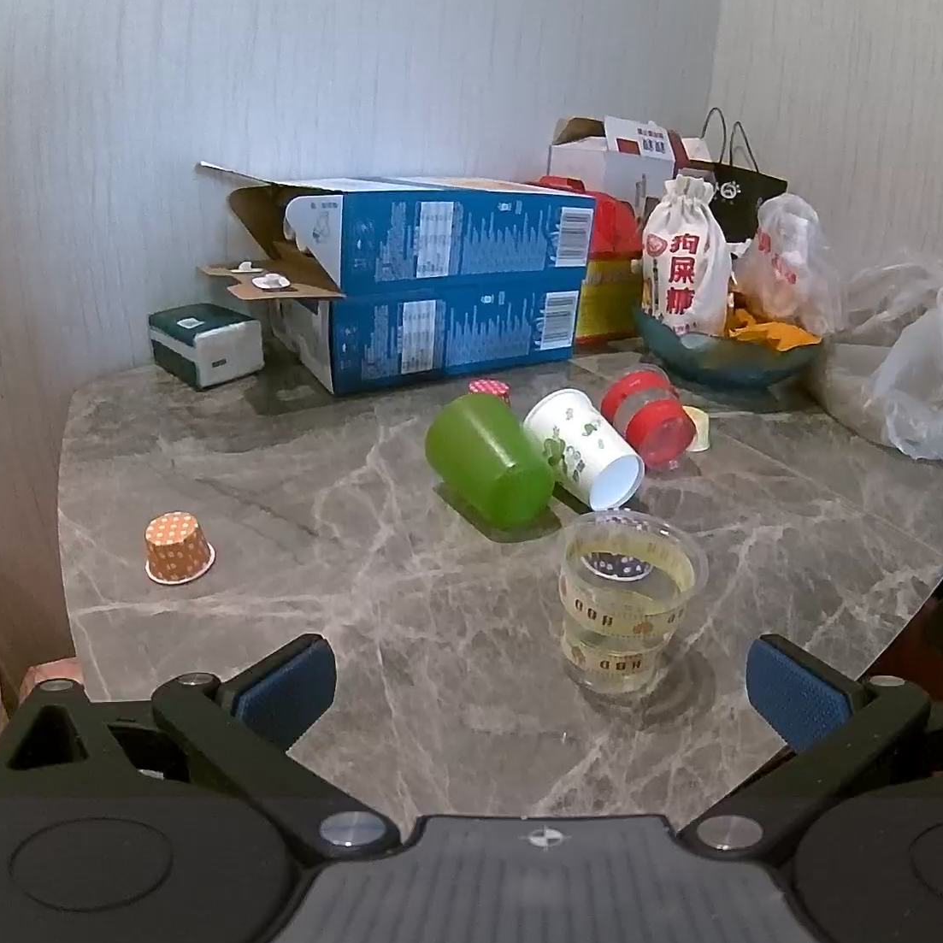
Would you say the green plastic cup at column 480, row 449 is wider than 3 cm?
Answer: Yes
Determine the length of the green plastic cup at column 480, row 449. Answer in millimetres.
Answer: It's 102 mm long.
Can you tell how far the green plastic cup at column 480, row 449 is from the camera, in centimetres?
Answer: I'd say 43.2 cm.
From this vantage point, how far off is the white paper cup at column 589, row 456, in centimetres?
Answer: Estimated at 45.1 cm.
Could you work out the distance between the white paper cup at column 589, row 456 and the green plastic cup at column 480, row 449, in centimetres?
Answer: I get 7.8 cm.
